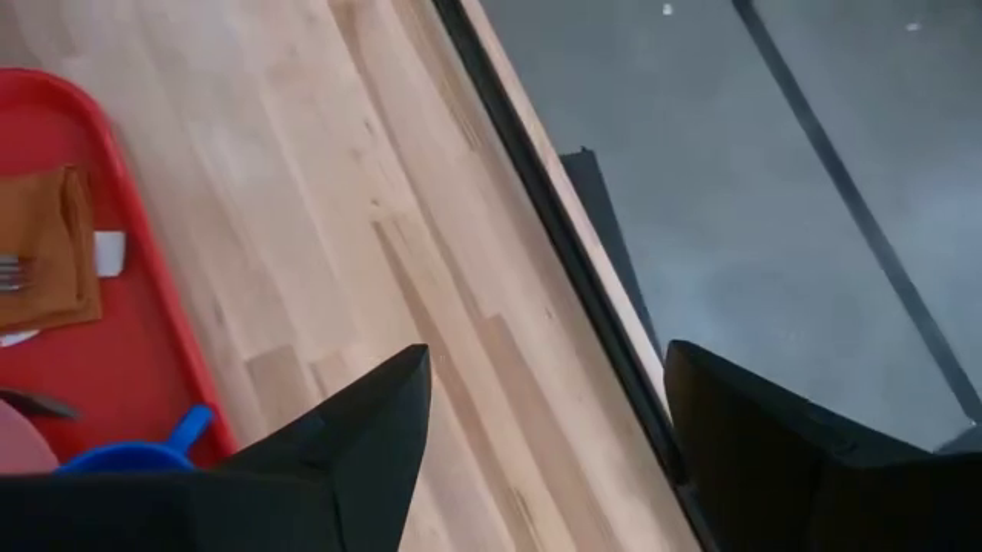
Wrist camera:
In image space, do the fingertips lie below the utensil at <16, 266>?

yes

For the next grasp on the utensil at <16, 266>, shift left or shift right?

left

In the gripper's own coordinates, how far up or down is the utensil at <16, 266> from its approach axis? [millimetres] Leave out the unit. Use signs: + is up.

-62

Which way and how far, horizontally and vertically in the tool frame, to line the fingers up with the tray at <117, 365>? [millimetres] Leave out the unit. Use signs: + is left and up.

(296, -136)

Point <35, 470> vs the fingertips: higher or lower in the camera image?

lower

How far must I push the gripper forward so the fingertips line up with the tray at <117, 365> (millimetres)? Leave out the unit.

227

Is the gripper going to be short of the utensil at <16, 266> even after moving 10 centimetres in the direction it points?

yes

